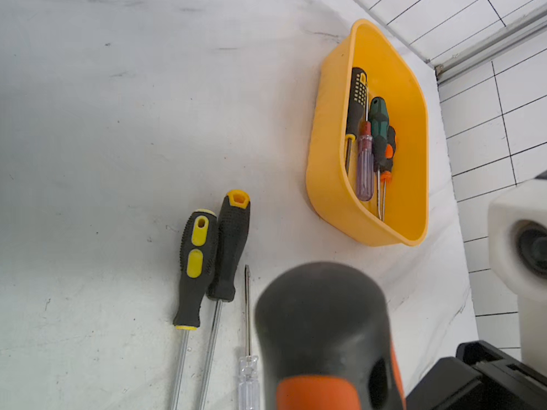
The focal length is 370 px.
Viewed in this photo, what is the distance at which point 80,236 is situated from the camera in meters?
0.26

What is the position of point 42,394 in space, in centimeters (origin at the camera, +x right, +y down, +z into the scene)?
(-12.7, 10.0, 22.1)

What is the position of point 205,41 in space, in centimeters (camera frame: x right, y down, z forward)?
(-5.8, -13.8, 36.4)

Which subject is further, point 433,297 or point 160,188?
point 433,297

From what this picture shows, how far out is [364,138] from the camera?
45.9cm

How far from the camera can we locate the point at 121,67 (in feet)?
1.00

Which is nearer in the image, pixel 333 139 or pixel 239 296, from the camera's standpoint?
pixel 239 296

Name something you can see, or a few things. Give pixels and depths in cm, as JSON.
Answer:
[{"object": "yellow-orange storage box", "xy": [327, 164], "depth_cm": 36.1}]

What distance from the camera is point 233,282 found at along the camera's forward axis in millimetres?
318

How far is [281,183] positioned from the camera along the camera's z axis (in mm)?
382

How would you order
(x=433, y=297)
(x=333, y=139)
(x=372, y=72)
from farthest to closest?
1. (x=433, y=297)
2. (x=372, y=72)
3. (x=333, y=139)

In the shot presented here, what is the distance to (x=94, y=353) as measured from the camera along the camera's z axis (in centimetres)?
24.1

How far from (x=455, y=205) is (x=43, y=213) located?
2.069ft

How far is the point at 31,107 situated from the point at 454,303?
59.7cm

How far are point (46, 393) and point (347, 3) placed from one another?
0.57 meters

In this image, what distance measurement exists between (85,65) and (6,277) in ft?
0.47

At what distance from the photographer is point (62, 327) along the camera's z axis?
0.23 m

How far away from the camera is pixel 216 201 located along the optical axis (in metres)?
0.33
